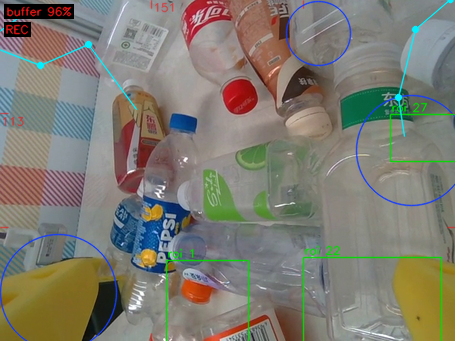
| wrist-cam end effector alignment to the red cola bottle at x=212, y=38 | 2.8 cm left, 5.2 cm up. |
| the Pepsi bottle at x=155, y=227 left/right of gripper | Left. |
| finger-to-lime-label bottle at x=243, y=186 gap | 11.9 cm. |
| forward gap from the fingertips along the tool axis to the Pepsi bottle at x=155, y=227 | 16.8 cm. |
